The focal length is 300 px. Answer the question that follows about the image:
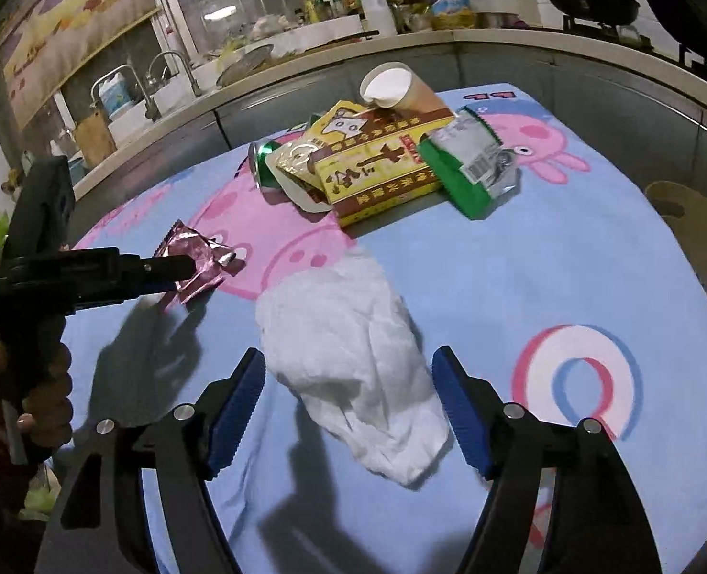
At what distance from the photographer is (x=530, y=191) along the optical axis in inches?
7.22

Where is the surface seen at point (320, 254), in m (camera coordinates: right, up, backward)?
(-0.022, 0.022, -0.200)

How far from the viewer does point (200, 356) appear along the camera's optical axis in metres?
0.173

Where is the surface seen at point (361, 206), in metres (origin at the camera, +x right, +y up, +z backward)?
(0.005, 0.054, -0.191)

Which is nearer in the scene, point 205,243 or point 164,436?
point 164,436

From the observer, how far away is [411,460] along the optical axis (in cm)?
9.9

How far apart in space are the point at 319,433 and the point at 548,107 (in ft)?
2.527

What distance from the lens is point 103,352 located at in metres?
0.207

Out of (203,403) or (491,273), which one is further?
(491,273)

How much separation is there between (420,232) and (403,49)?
0.809 m

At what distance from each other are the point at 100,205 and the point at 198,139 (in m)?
0.422

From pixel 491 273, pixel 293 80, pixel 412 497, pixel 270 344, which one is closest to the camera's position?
pixel 412 497

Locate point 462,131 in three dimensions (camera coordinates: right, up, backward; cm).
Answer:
(7.2, 10.2, -16.5)

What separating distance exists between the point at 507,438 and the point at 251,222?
0.844ft

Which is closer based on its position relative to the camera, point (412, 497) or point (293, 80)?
point (412, 497)

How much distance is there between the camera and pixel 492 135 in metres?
0.179

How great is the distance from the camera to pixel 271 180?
248 millimetres

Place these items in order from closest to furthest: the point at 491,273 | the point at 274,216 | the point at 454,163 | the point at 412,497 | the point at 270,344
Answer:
the point at 412,497, the point at 270,344, the point at 491,273, the point at 454,163, the point at 274,216

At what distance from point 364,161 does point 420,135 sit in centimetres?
4.9

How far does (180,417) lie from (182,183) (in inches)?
20.57

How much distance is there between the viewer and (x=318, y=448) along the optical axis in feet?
0.395

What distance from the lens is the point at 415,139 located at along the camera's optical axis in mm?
193

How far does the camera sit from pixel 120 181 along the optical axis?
651 millimetres
